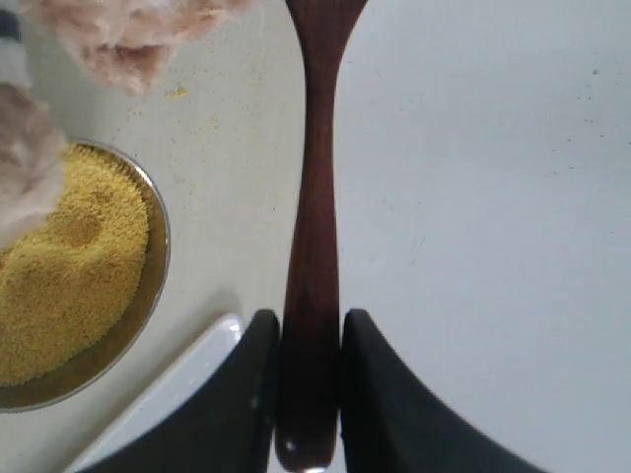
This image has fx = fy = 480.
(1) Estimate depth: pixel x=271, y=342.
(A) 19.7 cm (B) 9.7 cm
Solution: B
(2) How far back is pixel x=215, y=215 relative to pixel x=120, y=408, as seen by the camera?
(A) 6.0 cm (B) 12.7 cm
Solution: A
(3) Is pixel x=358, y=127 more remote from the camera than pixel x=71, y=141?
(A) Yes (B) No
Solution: A
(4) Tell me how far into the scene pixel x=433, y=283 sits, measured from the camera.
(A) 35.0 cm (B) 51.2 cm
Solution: B
